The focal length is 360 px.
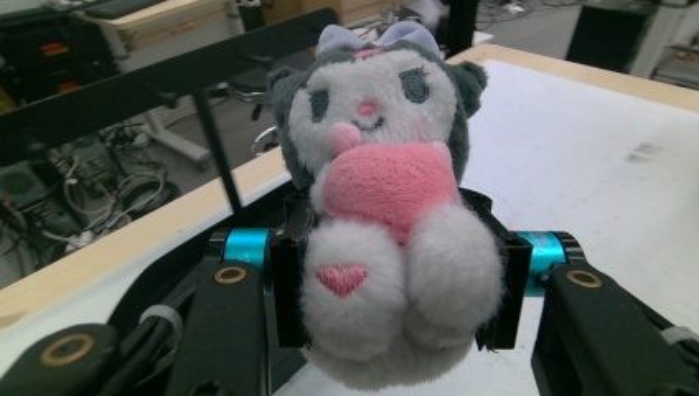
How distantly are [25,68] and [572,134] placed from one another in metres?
2.727

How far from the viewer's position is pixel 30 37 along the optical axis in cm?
197.0

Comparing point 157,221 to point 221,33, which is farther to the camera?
point 221,33

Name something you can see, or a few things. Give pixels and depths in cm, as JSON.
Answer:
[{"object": "plush toy", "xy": [383, 205], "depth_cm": 6.7}]

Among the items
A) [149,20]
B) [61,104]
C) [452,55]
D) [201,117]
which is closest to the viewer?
[61,104]

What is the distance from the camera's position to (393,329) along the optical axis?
6.6 centimetres

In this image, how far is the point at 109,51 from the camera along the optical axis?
2208 mm

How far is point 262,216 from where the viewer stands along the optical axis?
14.82 inches

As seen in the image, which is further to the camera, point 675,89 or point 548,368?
point 675,89

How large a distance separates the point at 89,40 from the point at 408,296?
275.7 cm

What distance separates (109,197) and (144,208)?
17.9 cm

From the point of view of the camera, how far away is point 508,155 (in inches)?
17.24

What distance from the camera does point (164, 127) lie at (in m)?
1.916

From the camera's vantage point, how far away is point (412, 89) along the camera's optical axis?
81 millimetres

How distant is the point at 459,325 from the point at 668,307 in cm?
32.5

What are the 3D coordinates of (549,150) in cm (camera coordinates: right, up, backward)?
(24.6, 5.8, -43.9)

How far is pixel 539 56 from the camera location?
0.683m

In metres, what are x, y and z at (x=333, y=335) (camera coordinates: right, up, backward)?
(-0.003, -0.026, -0.067)
